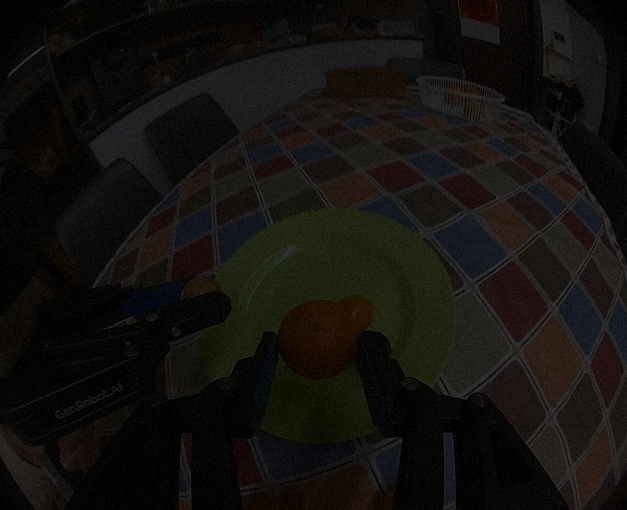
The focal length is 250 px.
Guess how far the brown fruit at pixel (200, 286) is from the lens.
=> 14 cm
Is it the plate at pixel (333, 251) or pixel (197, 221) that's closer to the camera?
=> the plate at pixel (333, 251)
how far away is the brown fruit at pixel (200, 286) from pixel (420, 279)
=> 17 cm
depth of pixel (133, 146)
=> 69 cm
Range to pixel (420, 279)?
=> 19 cm
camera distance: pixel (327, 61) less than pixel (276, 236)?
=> no
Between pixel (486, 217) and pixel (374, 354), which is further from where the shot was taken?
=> pixel (486, 217)
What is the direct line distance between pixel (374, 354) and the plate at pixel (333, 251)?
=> 16 cm
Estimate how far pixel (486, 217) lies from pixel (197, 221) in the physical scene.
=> 40 cm
